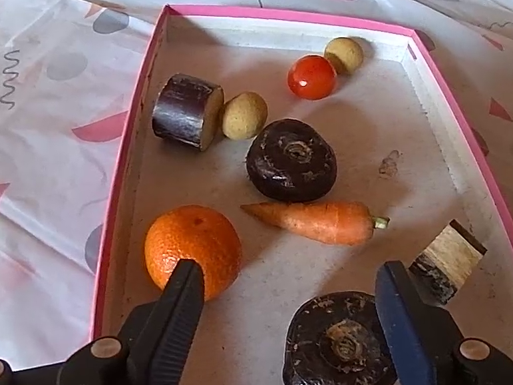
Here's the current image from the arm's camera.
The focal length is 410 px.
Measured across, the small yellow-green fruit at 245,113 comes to 2.3 cm.
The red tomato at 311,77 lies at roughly 23.9 cm from the camera.
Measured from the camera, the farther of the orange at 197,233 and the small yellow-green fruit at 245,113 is the small yellow-green fruit.
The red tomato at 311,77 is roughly 2.9 cm across.
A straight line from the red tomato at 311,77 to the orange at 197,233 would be 13.1 cm long.
